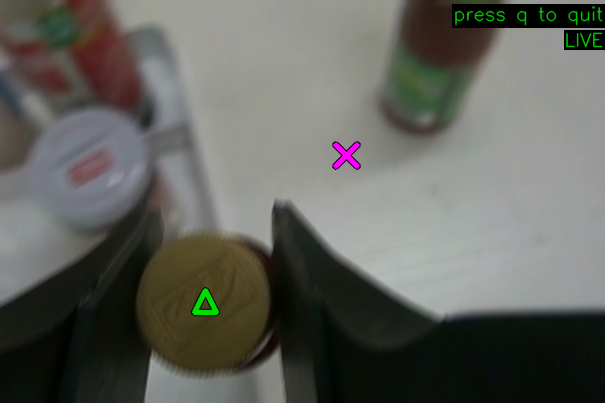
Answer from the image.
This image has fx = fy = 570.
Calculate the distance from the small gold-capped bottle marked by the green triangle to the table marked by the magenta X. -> 28.1 centimeters
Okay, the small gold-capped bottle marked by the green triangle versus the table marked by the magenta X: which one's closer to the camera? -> The small gold-capped bottle
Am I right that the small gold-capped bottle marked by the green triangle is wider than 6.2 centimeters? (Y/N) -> N
